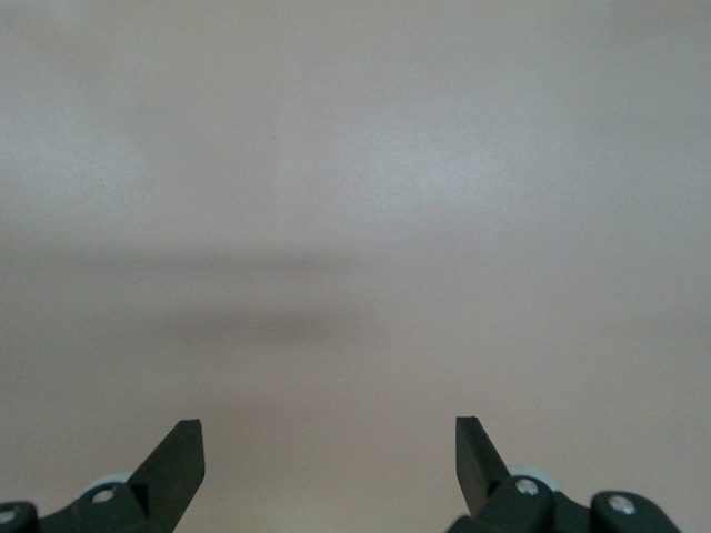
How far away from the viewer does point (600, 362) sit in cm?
61.7

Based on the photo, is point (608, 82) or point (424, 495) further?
point (424, 495)

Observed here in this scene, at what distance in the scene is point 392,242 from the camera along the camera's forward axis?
595mm

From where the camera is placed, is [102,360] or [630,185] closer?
[630,185]

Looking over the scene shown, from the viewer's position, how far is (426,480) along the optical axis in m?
0.650

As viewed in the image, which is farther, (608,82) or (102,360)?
(102,360)

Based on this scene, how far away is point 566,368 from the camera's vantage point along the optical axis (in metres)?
0.619

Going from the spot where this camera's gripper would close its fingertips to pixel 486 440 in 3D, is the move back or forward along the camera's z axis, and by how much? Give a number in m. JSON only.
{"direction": "back", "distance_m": 0.035}

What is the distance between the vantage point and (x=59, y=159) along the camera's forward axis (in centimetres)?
58.1

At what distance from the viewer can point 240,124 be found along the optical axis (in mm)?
572

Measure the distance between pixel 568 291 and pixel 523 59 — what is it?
0.318m

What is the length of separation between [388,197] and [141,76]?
1.195 ft

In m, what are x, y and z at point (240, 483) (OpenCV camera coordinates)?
(-0.180, 0.329, 0.652)

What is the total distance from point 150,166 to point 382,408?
18.65 inches

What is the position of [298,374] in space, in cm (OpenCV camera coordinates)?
(-8.8, 15.6, 62.8)

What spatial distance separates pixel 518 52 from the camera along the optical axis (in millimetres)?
553

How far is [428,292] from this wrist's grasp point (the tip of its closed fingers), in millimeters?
456

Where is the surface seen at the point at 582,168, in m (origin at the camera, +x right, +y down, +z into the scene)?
(0.302, -0.135, 0.574)

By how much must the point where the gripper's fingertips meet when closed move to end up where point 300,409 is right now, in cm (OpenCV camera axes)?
(-7.5, 14.9, 47.2)

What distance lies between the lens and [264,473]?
0.649 m

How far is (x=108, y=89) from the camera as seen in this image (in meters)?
0.567

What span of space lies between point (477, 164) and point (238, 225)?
33.6 cm

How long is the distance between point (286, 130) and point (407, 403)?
42.3cm

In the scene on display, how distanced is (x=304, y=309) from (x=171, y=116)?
0.317m

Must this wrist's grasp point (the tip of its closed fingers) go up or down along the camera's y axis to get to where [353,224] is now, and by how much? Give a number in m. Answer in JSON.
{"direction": "up", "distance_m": 0.119}
